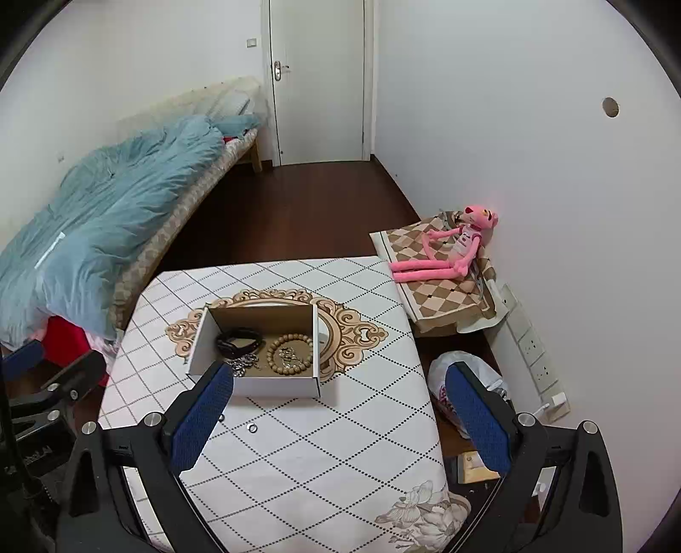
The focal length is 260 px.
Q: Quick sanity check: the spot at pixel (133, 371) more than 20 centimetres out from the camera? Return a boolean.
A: true
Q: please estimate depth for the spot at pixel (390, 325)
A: 44.8 centimetres
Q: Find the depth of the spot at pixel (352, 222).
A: 153.4 centimetres
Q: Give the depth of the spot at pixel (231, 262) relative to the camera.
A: 128.4 centimetres
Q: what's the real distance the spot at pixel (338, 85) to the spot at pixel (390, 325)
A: 227.9 centimetres
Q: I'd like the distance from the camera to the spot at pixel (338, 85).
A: 178.3 centimetres
